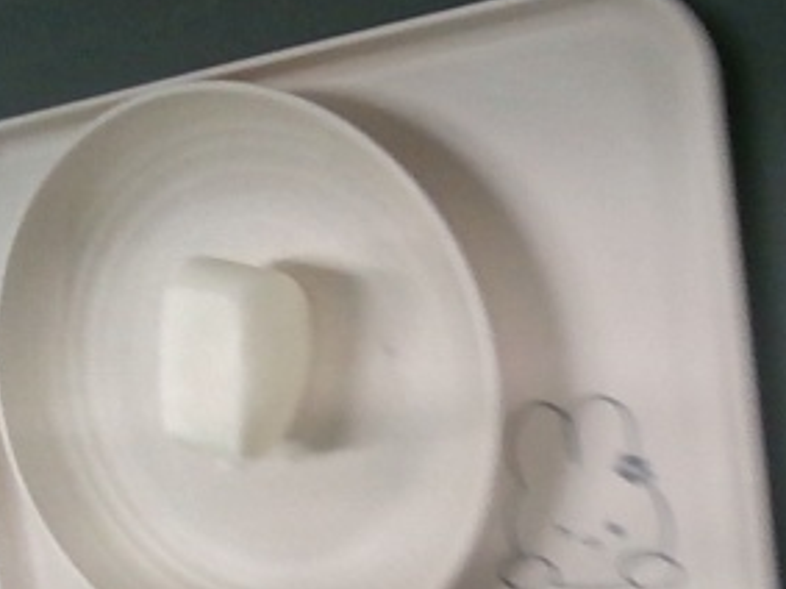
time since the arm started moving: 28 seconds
**Question:** narrower than 2 centimeters, the object at 245,359?
**Answer:** no

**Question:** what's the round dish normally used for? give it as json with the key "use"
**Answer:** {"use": "holding or serving food"}

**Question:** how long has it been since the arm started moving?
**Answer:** 28 seconds

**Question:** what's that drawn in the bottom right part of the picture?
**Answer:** it's a simple line drawing of a cartoon bunny.

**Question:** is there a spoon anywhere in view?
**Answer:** no, no spoon here

